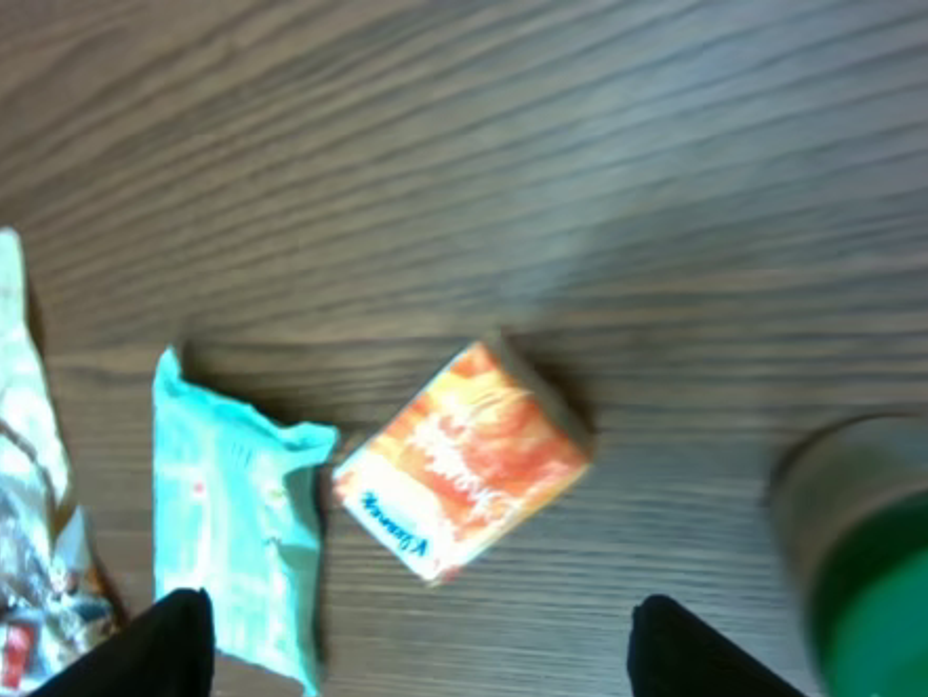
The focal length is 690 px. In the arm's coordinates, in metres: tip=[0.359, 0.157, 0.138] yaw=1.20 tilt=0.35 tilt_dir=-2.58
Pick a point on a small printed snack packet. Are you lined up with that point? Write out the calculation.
Small printed snack packet: pixel (478, 453)
Spot straight below the gripper: (542, 408)
Offset right in the picture ≈ -0.019 m
Offset up in the picture ≈ -0.016 m
Picture right, in the arm's axes = (cos(yaw), sin(yaw)) = (cos(1.20), sin(1.20)) = (0.362, 0.932)
Picture up, in the arm's axes = (-sin(yaw), cos(yaw)) = (-0.932, 0.362)
Move = offset right * picture right + offset up * picture up = -0.019 * (0.362, 0.932) + (-0.016) * (-0.932, 0.362) = (0.008, -0.024) m
Goal = tip + move = (0.359, 0.157) + (0.008, -0.024) = (0.367, 0.133) m
Length of the move = sqrt(0.008^2 + (-0.024)^2) = 0.025 m
Lined up (within 0.02 m)? 0.025 >= 0.02, so no
